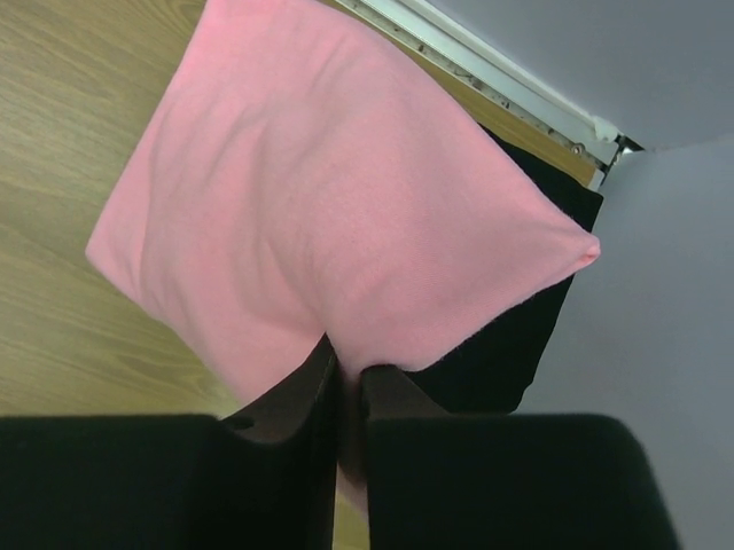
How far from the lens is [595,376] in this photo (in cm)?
35.1

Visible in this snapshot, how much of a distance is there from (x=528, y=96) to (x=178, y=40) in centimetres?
27.9

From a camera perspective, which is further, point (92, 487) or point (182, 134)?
point (182, 134)

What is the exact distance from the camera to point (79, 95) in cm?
29.9

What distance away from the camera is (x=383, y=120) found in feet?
0.55

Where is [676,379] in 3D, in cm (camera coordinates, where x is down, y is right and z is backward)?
(6.7, 20.3, -29.7)

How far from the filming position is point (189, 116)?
0.839 ft

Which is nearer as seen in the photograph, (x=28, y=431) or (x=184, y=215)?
(x=28, y=431)

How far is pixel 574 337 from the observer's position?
1.269 feet

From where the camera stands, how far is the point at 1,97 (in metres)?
0.29

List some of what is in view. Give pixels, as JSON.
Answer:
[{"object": "soft folded pink shirt", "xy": [333, 206]}]

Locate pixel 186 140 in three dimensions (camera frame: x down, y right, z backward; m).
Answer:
(-0.078, -0.103, -0.253)

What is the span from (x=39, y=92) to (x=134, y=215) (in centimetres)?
12.0

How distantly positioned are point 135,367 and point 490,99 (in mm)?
351

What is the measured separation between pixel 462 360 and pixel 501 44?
9.97 inches

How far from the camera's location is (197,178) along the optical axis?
237 mm

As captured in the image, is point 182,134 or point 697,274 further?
point 697,274

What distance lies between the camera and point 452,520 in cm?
3.0
